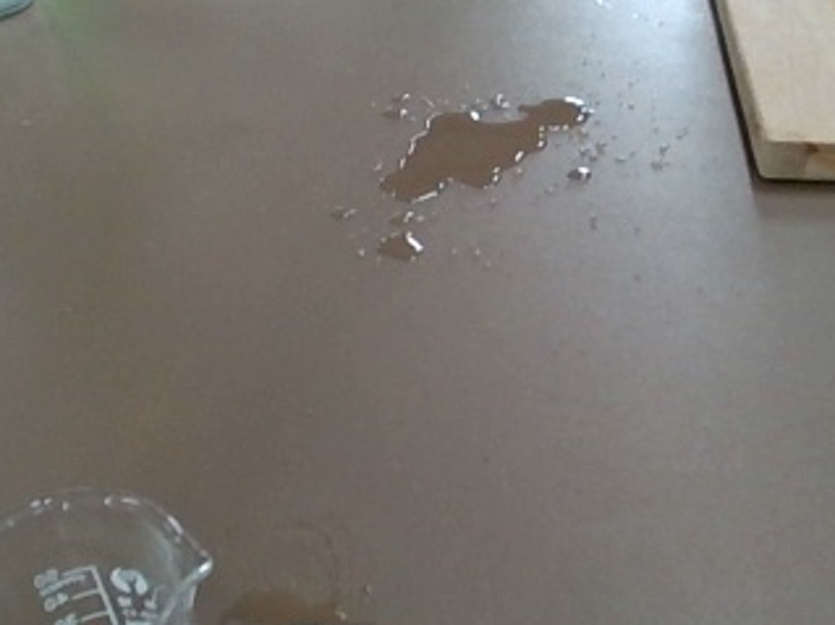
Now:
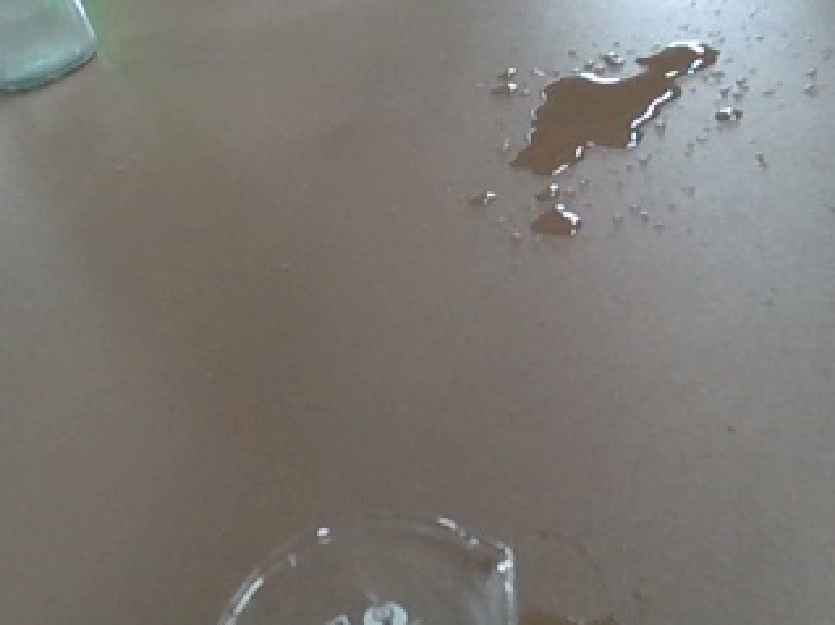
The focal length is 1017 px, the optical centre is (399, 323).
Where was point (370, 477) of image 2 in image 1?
[169, 450]
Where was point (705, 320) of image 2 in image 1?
[497, 358]
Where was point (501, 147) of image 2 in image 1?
[373, 168]
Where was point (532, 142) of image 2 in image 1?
[402, 168]
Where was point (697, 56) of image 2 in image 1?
[572, 113]
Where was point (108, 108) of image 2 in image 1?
[29, 61]
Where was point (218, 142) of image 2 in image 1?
[122, 114]
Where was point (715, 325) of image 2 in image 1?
[504, 364]
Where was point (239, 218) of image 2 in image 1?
[121, 191]
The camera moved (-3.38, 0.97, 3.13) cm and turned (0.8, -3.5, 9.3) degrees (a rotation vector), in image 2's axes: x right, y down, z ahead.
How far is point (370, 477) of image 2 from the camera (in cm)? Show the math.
In image 1: (169, 450)
Lens distortion: small
Corrected for the turn = (169, 450) rotated by (-0.8, 3.5, -9.3) degrees = (257, 493)
Shift in x = 257 - 370 = -113 px
Pixels from centre = 257 - 399 = -142 px
Depth = (focal length * move right - pixels from centre * move ahead) / shift = (1017 * (-3.38) - (-142) * 3.13) / (-113) = (-3437.46 - (-444.46)) / (-113) = -2993 / (-113) = 26.5 cm
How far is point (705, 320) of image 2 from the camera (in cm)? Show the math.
In image 1: (497, 358)
Lens distortion: small
Corrected for the turn = (497, 358) rotated by (-0.8, 3.5, -9.3) degrees = (566, 351)
Shift in x = 566 - 705 = -139 px
Pixels from centre = 566 - 399 = 167 px
Depth = (focal length * move right - pixels from centre * move ahead) / shift = (1017 * (-3.38) - 167 * 3.13) / (-139) = (-3437.46 - 522.71) / (-139) = -3960.17 / (-139) = 28.5 cm
